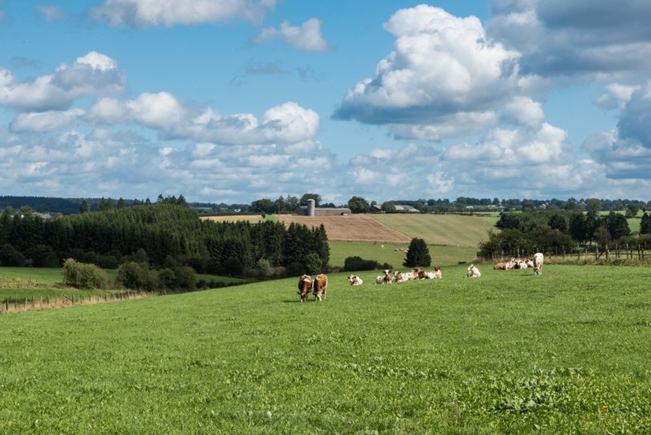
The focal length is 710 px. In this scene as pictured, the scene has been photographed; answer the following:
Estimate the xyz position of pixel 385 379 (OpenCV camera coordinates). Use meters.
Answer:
(1.38, 3.73, 16.27)

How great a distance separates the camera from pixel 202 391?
1644cm

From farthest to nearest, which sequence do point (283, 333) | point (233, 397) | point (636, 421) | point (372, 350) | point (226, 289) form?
point (226, 289)
point (283, 333)
point (372, 350)
point (233, 397)
point (636, 421)

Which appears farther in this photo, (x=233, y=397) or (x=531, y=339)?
(x=531, y=339)

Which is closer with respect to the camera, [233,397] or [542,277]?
[233,397]

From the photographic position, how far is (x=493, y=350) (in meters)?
19.0

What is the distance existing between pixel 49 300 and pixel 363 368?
46.7m

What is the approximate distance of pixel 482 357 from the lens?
719 inches

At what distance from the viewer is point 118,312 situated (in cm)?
4044

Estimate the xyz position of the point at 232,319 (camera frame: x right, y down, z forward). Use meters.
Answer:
(-4.06, 4.49, 31.02)

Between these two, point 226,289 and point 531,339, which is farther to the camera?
point 226,289

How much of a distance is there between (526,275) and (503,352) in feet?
87.3

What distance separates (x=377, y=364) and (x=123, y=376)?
269 inches

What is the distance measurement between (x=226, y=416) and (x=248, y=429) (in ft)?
3.95

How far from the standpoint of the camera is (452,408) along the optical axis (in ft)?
43.5

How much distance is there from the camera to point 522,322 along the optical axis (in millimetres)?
23875

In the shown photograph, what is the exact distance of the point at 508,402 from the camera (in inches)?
514

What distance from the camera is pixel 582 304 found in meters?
27.8

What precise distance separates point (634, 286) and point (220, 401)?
23.8 m

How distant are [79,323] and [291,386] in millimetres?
21169

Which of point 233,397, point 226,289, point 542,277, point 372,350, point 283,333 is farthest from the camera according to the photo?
point 226,289

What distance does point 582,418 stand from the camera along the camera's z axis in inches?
474

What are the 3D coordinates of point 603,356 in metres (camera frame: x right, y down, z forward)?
(6.80, 3.41, 17.34)
